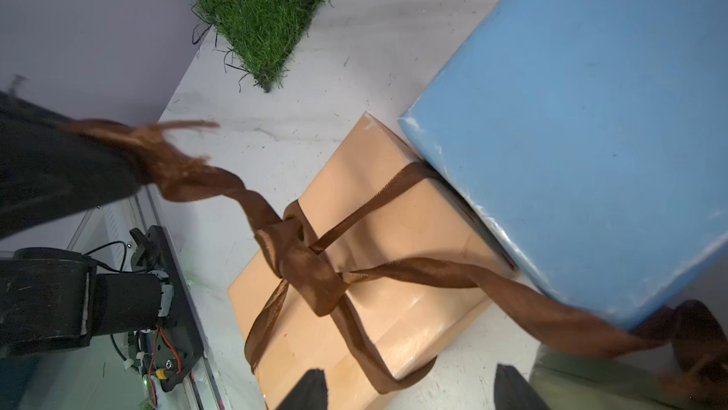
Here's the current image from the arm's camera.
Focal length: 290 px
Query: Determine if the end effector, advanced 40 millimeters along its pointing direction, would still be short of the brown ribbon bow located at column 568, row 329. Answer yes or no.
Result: no
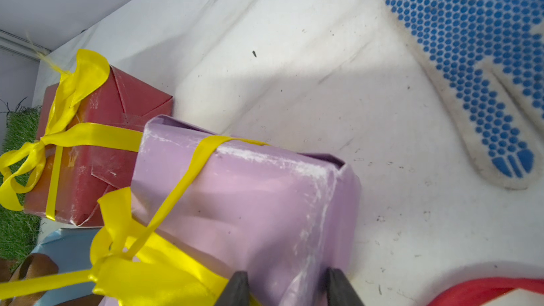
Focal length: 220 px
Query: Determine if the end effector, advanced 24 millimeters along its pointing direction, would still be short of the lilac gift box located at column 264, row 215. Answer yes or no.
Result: no
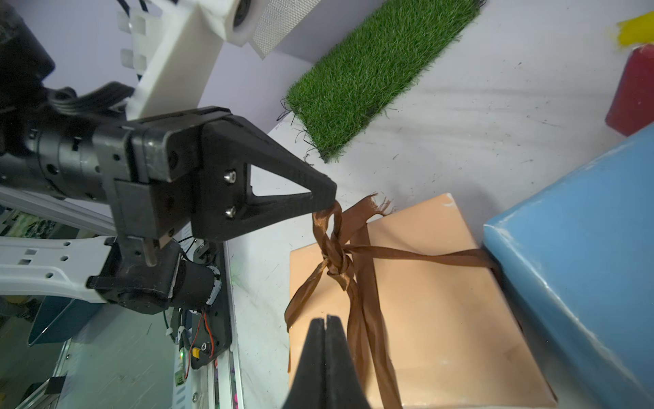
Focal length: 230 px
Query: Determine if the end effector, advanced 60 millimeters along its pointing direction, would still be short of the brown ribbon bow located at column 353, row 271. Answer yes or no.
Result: yes
